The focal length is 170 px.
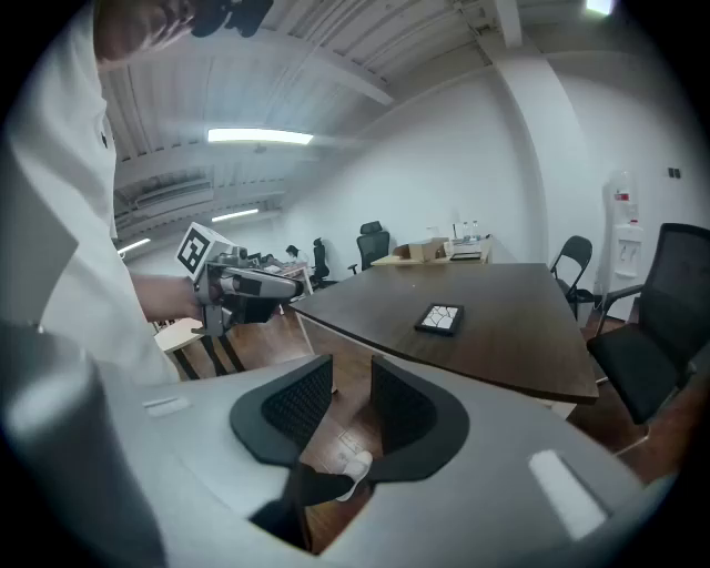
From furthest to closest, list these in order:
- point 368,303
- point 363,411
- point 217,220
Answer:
point 217,220 > point 363,411 > point 368,303

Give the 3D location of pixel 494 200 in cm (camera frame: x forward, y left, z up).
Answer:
(118.9, -126.6, 74.3)

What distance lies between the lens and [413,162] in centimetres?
155.8

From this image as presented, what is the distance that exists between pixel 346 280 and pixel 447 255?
0.690 meters

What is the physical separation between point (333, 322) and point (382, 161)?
206.2 centimetres

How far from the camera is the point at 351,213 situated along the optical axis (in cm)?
239.5

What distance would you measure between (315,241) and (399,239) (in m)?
1.704

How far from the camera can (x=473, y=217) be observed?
1.382 meters

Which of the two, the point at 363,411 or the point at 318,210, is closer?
the point at 363,411

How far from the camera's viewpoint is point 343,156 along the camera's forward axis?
6.948 ft

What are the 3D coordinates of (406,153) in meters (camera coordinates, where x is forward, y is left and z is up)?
(1.560, -0.566, 1.421)

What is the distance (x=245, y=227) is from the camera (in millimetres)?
3745

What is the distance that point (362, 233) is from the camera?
217.3 cm

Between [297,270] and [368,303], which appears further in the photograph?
[297,270]

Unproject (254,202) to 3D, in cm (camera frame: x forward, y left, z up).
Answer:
(379.5, 265.3, 208.1)

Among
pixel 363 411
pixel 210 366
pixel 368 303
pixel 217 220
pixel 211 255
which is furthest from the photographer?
pixel 217 220

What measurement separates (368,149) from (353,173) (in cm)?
40.1

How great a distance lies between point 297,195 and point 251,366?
3150mm

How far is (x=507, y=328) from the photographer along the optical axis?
0.305m

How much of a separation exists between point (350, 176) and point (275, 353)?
240.0 cm

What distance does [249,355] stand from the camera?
1.458m

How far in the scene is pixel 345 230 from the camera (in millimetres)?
2587

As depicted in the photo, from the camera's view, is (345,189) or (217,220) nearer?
(345,189)
